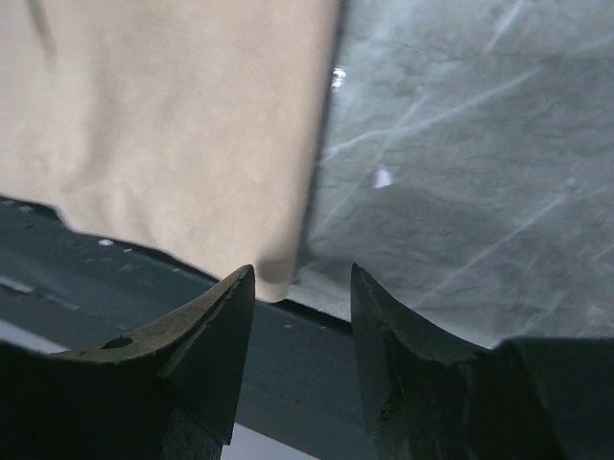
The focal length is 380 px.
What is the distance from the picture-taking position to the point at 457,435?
0.046m

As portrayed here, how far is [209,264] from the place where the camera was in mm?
172

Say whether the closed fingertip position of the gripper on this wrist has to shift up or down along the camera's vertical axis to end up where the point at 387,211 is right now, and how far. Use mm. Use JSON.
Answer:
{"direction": "up", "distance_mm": 25}

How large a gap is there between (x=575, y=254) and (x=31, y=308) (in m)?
0.309

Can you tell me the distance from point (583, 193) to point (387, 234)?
0.206 ft

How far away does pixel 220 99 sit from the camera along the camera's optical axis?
13.3cm

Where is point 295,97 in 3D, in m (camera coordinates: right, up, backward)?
(-0.006, 0.043, -0.123)

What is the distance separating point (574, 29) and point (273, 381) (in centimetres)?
19.9

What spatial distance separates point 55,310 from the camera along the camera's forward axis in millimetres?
244

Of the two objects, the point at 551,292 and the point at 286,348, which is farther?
the point at 286,348

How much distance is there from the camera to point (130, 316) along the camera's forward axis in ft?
0.725

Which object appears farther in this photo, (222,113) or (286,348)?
(286,348)

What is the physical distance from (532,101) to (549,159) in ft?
0.061

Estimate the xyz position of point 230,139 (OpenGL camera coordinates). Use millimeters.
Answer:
(-31, 33, -141)

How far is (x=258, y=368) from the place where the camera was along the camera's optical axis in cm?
20.7

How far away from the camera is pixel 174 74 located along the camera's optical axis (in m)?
0.133

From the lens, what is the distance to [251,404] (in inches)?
8.99

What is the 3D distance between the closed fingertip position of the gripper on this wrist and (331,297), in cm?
2.5

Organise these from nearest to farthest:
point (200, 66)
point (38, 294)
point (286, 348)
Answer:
point (200, 66)
point (286, 348)
point (38, 294)

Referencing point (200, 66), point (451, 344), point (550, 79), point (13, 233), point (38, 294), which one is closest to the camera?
point (451, 344)

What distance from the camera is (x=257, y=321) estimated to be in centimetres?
18.9

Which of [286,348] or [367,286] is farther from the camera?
[286,348]

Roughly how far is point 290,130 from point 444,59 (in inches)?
2.10

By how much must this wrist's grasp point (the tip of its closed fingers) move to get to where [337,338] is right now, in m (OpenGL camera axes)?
(0.016, -0.034, -0.028)

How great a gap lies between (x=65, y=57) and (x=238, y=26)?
75mm

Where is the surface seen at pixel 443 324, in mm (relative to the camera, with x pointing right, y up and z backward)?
(53, -40, -156)

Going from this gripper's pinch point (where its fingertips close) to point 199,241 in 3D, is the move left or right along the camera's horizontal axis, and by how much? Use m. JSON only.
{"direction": "left", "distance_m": 0.048}
